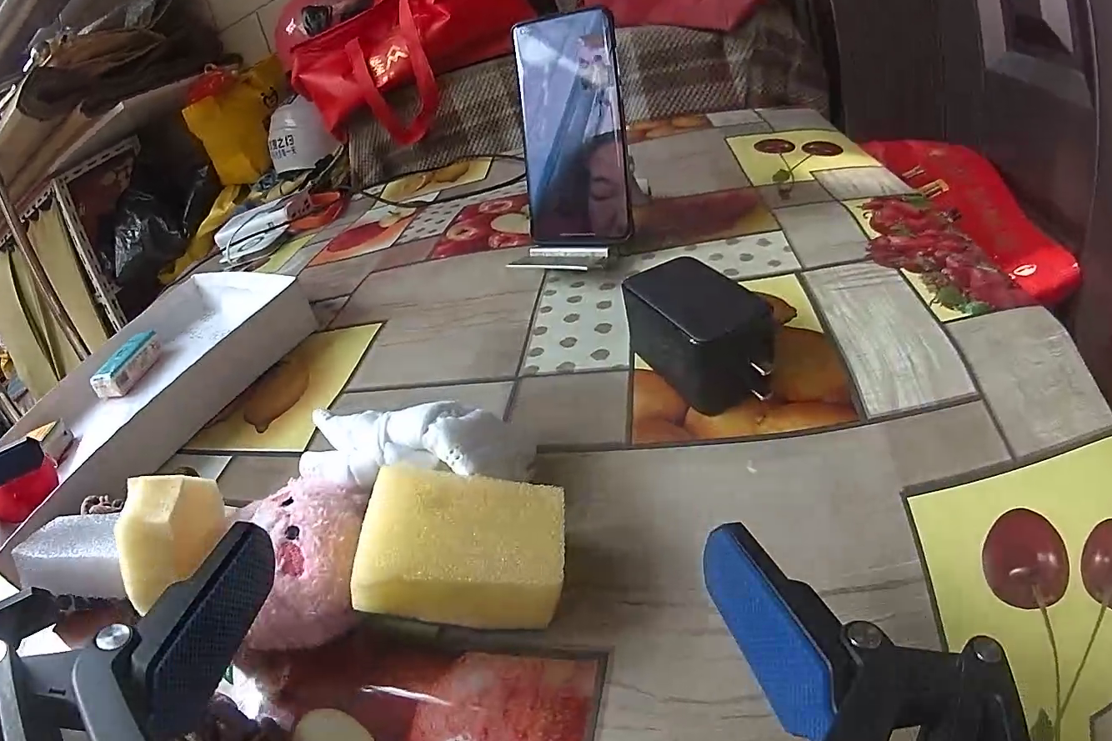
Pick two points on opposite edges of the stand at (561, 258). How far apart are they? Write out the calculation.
Physical size ≈ 5.9 cm
Endpoints: (519, 258), (613, 259)
Apparent size = sqrt((613 - 519)^2 + (259 - 258)^2) = 94 px
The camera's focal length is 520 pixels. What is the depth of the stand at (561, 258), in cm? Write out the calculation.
Depth = focal length * physical size / apparent size = 520 * 5.9 / 94 = 32.6 cm
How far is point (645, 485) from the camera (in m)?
0.176
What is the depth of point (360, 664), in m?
0.147
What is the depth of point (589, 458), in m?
0.196
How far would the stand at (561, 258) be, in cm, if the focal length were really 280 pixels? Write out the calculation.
Depth = focal length * physical size / apparent size = 280 * 5.9 / 94 = 17.6 cm
